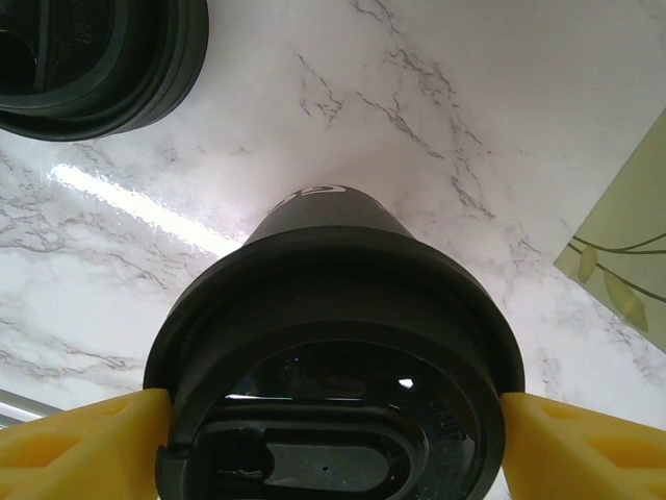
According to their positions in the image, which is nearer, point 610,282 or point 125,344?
point 610,282

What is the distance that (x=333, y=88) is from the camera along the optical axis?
0.17 metres

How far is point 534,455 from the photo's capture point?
0.252 feet

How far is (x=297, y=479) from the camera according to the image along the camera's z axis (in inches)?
3.28

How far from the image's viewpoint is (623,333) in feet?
0.73

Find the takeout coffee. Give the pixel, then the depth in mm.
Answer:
[333, 302], 75 mm

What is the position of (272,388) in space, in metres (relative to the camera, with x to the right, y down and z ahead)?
(-0.011, 0.025, 0.077)

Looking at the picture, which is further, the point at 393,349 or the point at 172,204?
the point at 172,204

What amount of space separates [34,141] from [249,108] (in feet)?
0.31

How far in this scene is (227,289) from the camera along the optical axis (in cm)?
8.4

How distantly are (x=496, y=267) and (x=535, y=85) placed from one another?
84 mm

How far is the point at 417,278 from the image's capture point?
0.08 metres

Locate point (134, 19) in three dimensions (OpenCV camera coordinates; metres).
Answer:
(-0.057, -0.068, 0.118)

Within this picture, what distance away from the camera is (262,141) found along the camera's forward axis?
178mm

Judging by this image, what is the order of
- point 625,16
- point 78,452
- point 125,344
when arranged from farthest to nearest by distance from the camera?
1. point 125,344
2. point 625,16
3. point 78,452

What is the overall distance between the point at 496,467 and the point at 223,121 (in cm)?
15.7

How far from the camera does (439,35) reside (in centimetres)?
16.4

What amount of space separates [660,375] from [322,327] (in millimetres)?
258
